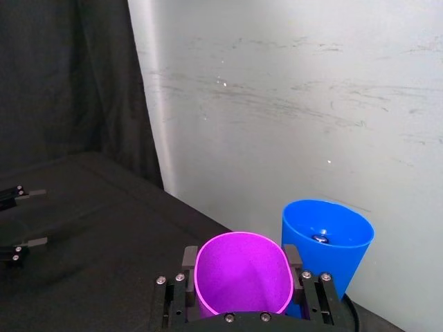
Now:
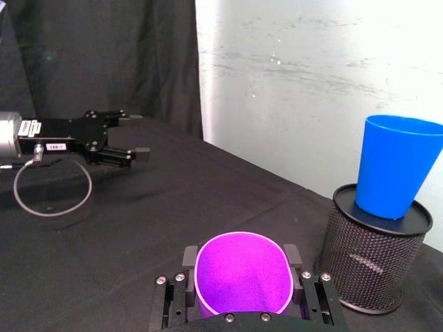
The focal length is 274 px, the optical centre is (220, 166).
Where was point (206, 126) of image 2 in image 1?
[162, 150]
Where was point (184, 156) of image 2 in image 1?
[121, 207]
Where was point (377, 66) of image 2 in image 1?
[321, 90]
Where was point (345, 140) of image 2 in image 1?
[298, 165]
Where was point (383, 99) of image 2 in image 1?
[330, 124]
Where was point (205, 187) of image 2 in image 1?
[137, 253]
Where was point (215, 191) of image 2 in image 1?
[147, 258]
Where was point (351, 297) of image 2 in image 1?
out of view
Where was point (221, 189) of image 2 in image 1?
[154, 253]
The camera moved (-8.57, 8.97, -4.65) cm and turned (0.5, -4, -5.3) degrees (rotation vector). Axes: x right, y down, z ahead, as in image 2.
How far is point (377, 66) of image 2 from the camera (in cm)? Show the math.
In image 1: (321, 90)
Lens distortion: small
Without the rotation = (321, 90) rotated by (-0.5, 4, 5.3) degrees = (350, 101)
Parallax in y = 101 - 66 = 35 px
Pixels from centre = 101 - 166 = -65 px
Depth = (focal length · move down - pixels from centre · move ahead) / parallax = (274 · 8.97 - (-65) · (-4.65)) / 35 = (2457.78 - 302.25) / 35 = 2155.53 / 35 = 61.6 cm
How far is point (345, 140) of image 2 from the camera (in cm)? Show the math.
In image 1: (298, 165)
Lens distortion: small
Without the rotation = (298, 165) rotated by (-0.5, 4, 5.3) degrees = (319, 176)
Parallax in y = 176 - 140 = 36 px
Pixels from centre = 176 - 166 = 10 px
Depth = (focal length · move down - pixels from centre · move ahead) / parallax = (274 · 8.97 - 10 · (-4.65)) / 36 = (2457.78 - (-46.5)) / 36 = 2504.28 / 36 = 69.6 cm
